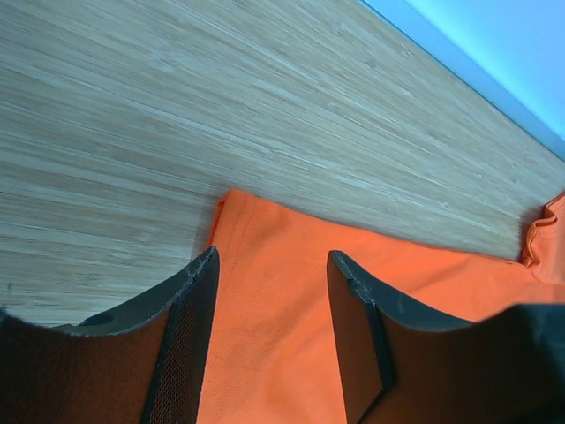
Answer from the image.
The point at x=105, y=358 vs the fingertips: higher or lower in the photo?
Lower.
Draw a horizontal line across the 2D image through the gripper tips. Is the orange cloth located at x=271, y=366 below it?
Yes.
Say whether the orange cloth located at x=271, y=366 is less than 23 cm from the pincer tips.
Yes.
